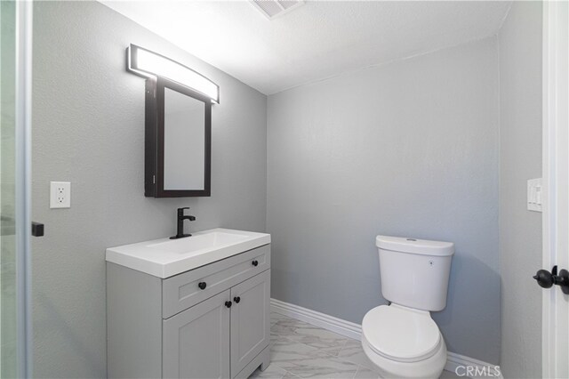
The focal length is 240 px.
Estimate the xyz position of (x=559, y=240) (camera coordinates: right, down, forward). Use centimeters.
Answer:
(87, 16, 76)

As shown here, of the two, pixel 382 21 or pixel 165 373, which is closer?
pixel 165 373

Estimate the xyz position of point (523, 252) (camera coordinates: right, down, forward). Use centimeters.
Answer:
(113, 30, 114)

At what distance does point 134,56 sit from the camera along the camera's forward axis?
4.45 ft

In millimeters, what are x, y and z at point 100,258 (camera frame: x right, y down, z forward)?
(-957, 359, 1258)

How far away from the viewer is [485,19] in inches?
54.1

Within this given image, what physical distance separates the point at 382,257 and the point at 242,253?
3.13 feet

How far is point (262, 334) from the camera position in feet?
5.27

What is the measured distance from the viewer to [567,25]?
2.39ft

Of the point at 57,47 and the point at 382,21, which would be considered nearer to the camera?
the point at 57,47

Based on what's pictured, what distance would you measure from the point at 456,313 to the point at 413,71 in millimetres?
1702

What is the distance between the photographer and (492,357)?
1.52 metres

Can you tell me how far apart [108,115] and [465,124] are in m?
2.15

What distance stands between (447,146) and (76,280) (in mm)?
2286

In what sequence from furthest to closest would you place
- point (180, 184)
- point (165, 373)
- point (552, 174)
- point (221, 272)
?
point (180, 184) → point (221, 272) → point (165, 373) → point (552, 174)

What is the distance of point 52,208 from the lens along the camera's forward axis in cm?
110

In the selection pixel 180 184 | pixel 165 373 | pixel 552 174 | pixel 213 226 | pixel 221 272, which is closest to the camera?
pixel 552 174

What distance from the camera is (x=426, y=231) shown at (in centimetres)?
169

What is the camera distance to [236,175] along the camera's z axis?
214 cm

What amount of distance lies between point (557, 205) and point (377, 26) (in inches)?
50.1

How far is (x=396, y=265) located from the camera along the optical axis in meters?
1.60

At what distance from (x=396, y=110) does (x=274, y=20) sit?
3.48 ft
